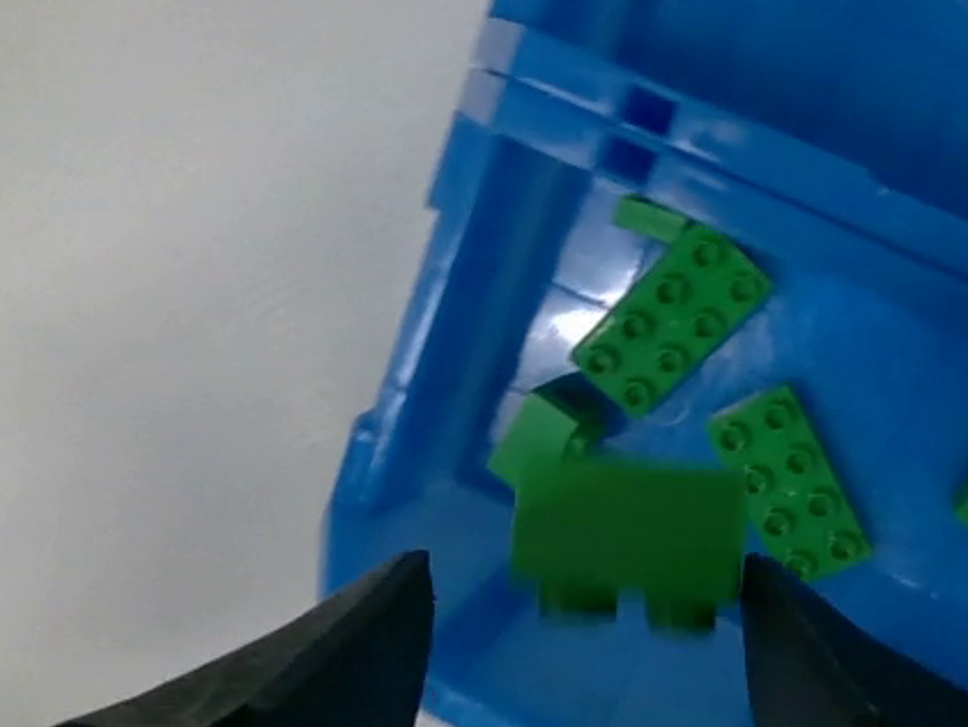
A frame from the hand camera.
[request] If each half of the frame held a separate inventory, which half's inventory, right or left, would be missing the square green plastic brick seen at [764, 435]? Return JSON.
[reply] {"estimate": "left"}
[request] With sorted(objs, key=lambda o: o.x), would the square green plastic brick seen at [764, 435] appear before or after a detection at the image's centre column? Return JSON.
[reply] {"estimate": "after"}
